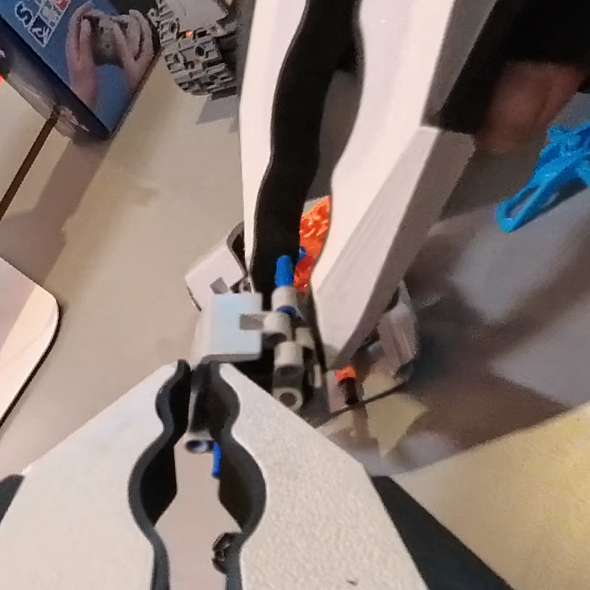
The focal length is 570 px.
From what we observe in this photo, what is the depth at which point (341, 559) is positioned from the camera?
0.075 metres

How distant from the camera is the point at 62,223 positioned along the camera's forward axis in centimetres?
39.1

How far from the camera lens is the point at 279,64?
161 mm

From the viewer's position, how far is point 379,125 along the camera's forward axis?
134 millimetres

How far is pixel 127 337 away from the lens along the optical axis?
0.293 meters

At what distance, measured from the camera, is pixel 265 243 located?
170 mm
